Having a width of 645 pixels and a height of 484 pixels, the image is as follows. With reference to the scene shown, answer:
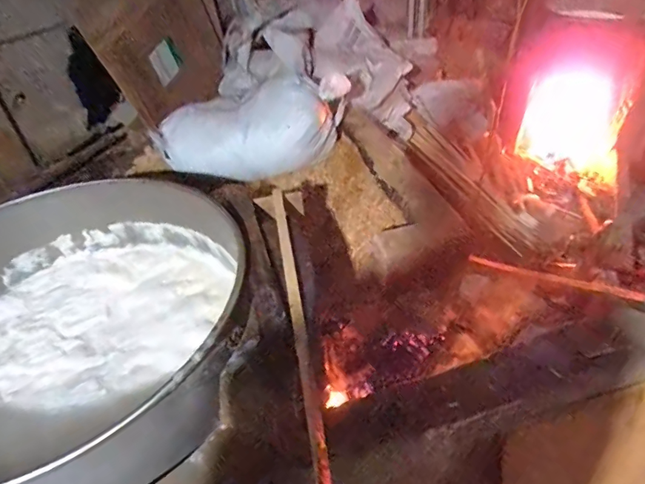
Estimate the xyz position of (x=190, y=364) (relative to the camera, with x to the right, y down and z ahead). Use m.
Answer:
(-0.251, 0.234, 0.840)

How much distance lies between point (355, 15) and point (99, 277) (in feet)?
5.52

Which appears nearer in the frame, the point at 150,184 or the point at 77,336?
the point at 77,336

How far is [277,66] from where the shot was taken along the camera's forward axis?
2143mm

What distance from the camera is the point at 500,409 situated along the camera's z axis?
3.438 feet

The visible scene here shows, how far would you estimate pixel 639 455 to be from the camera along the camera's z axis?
111.6 cm

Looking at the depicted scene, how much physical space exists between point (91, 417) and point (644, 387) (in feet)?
4.44

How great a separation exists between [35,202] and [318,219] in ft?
3.13

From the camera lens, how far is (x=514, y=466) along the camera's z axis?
42.89 inches

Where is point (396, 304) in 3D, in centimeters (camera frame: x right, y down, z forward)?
(23.1, 19.3, 137.3)

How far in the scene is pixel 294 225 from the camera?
1.27 m

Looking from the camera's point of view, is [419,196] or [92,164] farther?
[92,164]

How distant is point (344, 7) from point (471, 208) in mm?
1166

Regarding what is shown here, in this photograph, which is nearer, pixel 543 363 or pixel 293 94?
pixel 543 363

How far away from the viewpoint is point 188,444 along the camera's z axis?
3.127 ft

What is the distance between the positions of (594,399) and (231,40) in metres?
1.84

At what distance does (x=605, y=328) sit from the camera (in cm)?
101.7

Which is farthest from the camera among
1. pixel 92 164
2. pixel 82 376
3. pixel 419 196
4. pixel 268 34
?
pixel 268 34

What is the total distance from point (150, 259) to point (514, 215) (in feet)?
5.80

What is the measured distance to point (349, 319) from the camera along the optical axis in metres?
1.40

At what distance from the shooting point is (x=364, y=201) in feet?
5.29

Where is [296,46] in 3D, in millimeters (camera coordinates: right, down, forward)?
(-123, -930, 2099)

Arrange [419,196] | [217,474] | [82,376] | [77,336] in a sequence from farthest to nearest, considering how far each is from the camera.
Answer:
1. [419,196]
2. [77,336]
3. [82,376]
4. [217,474]
